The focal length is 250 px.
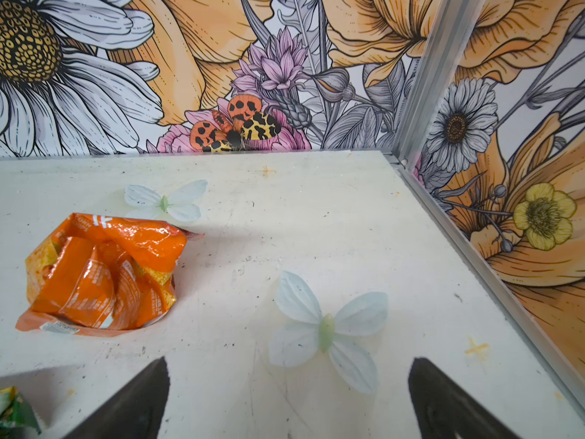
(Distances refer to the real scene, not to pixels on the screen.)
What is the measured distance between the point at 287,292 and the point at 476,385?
160mm

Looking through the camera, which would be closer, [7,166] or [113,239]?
[113,239]

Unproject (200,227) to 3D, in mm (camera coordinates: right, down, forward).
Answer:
(-106, 10, 280)

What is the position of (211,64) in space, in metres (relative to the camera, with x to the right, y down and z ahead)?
(-0.115, -0.206, 0.359)

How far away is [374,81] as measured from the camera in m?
0.408

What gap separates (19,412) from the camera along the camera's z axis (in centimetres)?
13.6

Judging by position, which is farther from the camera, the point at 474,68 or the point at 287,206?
the point at 474,68

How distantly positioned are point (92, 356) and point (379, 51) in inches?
18.90

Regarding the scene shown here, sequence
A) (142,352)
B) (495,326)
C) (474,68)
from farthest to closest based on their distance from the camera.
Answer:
(474,68) > (495,326) > (142,352)

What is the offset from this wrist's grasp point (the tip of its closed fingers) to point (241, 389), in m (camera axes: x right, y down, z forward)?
(-0.034, 0.058, 0.077)

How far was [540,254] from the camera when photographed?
26.9cm

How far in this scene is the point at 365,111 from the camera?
437 mm

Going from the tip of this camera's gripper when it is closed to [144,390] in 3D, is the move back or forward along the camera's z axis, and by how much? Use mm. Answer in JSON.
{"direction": "back", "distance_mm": 18}

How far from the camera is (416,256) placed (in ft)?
0.877

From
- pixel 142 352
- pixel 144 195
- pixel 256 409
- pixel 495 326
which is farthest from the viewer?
pixel 144 195

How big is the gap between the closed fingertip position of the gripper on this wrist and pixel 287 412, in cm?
9.7

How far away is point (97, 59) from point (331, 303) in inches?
16.44

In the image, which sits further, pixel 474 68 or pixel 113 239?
pixel 474 68

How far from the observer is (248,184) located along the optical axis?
34.3 centimetres

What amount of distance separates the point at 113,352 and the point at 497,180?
44.0 cm

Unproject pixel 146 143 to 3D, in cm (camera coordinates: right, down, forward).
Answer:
(-24.4, -11.8, 41.4)

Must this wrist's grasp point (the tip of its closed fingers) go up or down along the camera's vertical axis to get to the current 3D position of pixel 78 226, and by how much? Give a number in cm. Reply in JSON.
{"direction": "up", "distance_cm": 5.1}

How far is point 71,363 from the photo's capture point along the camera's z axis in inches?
6.86

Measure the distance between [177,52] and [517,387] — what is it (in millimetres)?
493

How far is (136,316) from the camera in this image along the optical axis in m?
0.178

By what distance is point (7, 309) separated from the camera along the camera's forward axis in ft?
0.657

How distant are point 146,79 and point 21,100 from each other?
0.175 meters
